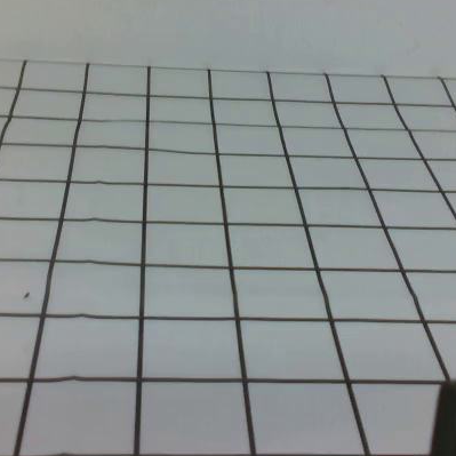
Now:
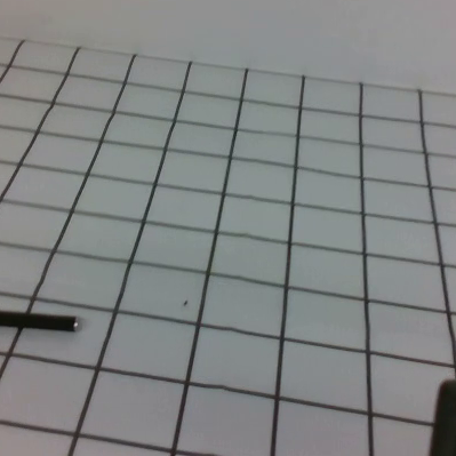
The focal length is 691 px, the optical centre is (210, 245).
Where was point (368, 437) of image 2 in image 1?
[245, 404]
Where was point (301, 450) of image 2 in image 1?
[168, 432]
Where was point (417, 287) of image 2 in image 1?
[285, 249]
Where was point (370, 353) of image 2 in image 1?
[240, 319]
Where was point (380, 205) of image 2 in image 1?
[239, 176]
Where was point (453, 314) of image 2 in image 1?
[324, 271]
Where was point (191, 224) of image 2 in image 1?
[31, 215]
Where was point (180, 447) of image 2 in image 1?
[23, 453]
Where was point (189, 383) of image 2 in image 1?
[33, 380]
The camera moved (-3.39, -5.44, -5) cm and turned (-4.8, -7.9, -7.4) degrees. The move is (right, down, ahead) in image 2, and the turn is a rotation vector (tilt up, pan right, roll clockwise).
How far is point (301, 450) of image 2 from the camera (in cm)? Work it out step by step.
In image 1: (168, 432)
Lens distortion: small
Corrected for the turn = (168, 432) rotated by (4.8, 7.9, 7.4) degrees = (243, 370)
Disparity in y = 370 - 450 = -80 px
Pixels from centre = 370 - 245 = 125 px
Depth = (focal length * move down - pixels from centre * move ahead) / disparity = (691 * (-5.44) - 125 * (-5)) / (-80) = (-3759.04 - (-625)) / (-80) = -3134.04 / (-80) = 39.2 cm
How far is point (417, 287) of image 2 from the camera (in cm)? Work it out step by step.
In image 1: (285, 249)
Lens distortion: small
Corrected for the turn = (285, 249) rotated by (4.8, 7.9, 7.4) degrees = (386, 207)
Disparity in y = 207 - 287 = -80 px
Pixels from centre = 207 - 245 = -38 px
Depth = (focal length * move down - pixels from centre * move ahead) / disparity = (691 * (-5.44) - (-38) * (-5)) / (-80) = (-3759.04 - 190) / (-80) = -3949.04 / (-80) = 49.4 cm
